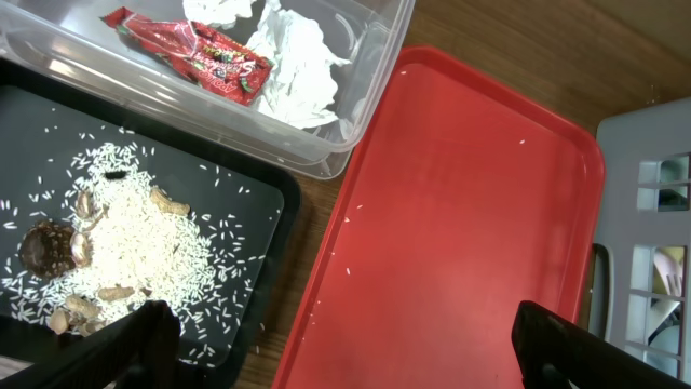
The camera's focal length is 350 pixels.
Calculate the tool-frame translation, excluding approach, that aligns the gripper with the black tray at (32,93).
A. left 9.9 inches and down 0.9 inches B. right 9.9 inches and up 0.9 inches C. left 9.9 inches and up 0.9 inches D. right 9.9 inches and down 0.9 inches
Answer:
C
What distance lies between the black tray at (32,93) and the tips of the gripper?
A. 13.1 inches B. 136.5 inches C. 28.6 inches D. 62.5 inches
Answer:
A
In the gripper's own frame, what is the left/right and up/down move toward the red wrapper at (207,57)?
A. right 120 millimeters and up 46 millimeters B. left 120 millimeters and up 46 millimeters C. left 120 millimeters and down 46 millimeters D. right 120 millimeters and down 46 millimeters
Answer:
B
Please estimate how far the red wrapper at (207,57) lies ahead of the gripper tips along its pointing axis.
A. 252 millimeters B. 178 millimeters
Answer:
A
